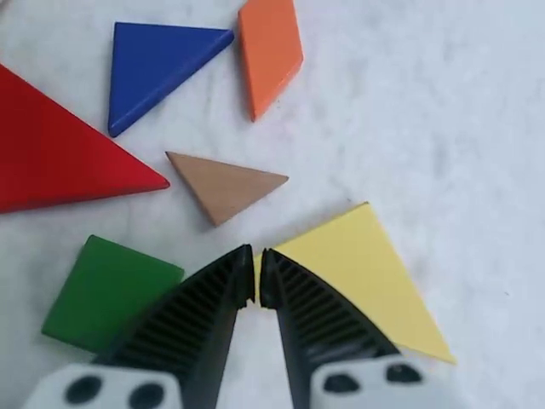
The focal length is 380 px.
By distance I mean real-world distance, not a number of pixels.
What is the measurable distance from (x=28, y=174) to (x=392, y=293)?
0.463 ft

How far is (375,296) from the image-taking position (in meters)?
0.148

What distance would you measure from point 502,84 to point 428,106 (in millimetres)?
39

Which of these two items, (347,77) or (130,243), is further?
(347,77)

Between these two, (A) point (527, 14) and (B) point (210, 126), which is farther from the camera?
(A) point (527, 14)

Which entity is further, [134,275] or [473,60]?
[473,60]

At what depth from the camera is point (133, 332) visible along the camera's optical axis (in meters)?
0.090

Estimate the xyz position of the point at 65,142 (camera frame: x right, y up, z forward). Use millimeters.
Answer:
(-79, 23, 141)

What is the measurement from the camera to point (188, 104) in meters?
0.158

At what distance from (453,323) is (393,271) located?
0.032 meters

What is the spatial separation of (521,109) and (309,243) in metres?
0.118

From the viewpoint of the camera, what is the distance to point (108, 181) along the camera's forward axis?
0.458 feet

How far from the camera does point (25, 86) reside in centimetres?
14.4

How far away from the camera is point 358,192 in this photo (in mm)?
159

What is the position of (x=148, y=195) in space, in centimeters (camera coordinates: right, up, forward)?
(-5.2, 0.4, 14.8)

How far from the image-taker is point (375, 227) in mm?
154

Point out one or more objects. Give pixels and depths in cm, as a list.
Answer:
- small tan triangle [226, 182]: 15.0 cm
- blue triangle [157, 68]: 15.3 cm
- red triangle [60, 154]: 14.0 cm
- orange parallelogram [268, 56]: 15.8 cm
- green square [106, 293]: 13.0 cm
- yellow triangle [358, 272]: 15.0 cm

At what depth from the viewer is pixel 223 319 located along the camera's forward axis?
10.1 centimetres
